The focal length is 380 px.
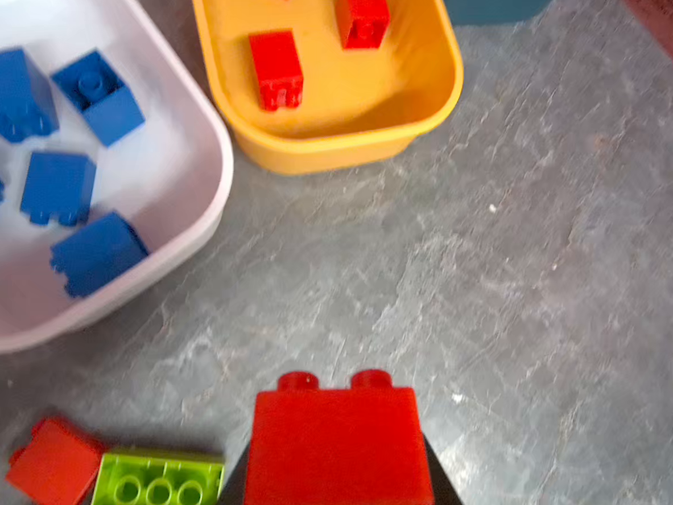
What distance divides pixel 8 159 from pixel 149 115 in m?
0.090

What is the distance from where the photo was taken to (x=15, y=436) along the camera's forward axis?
221 mm

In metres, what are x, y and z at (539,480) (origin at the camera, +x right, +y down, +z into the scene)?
(0.139, 0.145, 0.269)

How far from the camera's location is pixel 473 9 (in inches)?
12.34

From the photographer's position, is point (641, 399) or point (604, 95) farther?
point (604, 95)

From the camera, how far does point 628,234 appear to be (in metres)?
0.328

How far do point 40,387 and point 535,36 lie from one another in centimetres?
46.8

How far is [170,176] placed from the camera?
0.265 meters

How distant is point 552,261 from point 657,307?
0.098 metres

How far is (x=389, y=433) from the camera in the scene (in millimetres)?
71

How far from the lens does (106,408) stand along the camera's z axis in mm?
232

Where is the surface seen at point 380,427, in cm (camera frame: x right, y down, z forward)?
(0.8, 3.0, 7.1)

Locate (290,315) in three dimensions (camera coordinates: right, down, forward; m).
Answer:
(-0.031, 0.039, 0.263)

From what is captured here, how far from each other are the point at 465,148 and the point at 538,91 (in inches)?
3.88

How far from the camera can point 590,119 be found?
0.348 m

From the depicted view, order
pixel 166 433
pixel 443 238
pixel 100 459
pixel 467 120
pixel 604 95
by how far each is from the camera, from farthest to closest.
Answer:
1. pixel 604 95
2. pixel 467 120
3. pixel 443 238
4. pixel 166 433
5. pixel 100 459

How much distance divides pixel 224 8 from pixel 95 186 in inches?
6.45

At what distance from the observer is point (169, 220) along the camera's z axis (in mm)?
258

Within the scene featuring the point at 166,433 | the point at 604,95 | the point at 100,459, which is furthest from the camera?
the point at 604,95

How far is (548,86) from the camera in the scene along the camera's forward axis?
0.348m

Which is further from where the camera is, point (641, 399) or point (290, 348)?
point (641, 399)

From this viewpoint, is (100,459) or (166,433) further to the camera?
(166,433)

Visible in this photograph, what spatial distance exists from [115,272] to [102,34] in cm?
17.6
